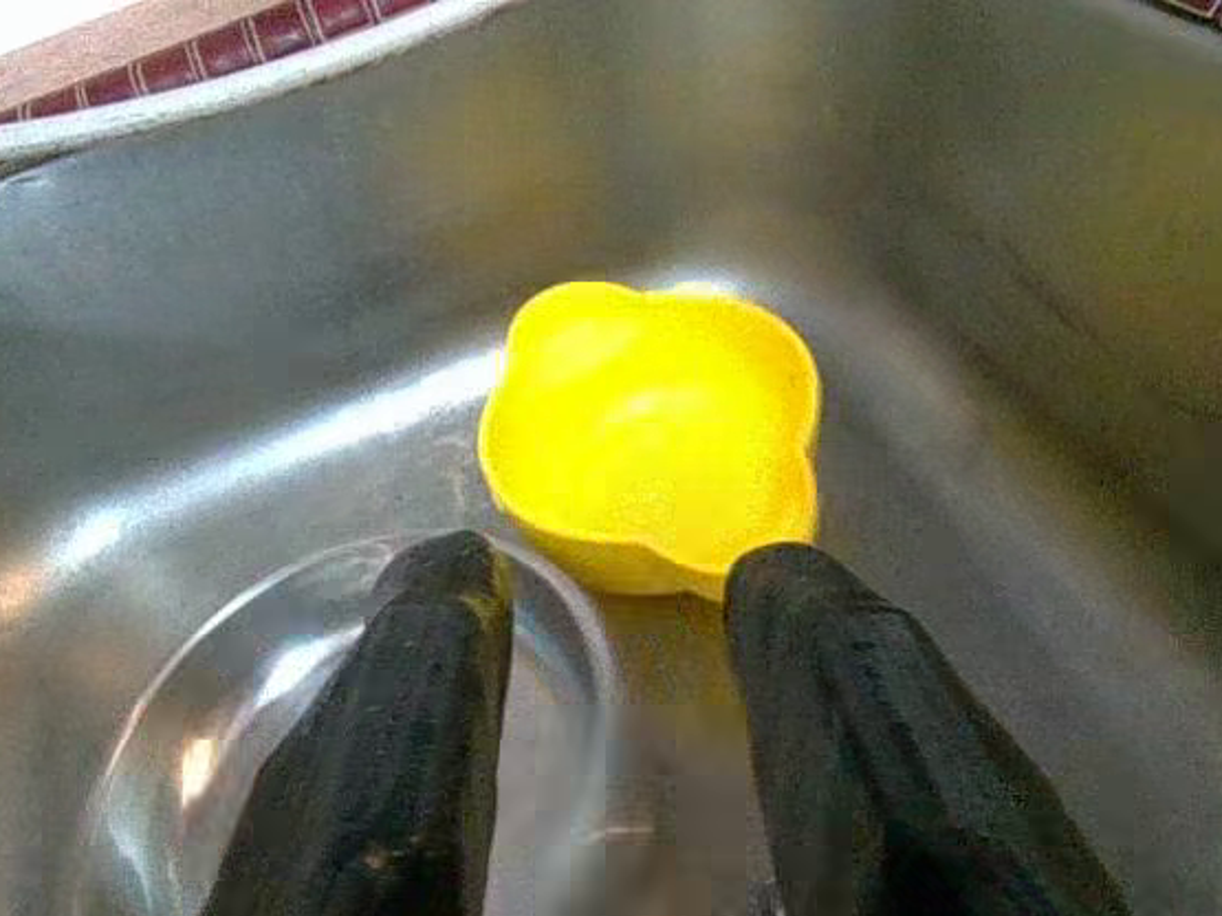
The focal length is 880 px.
* **the yellow bowl span across:** 4.1 in
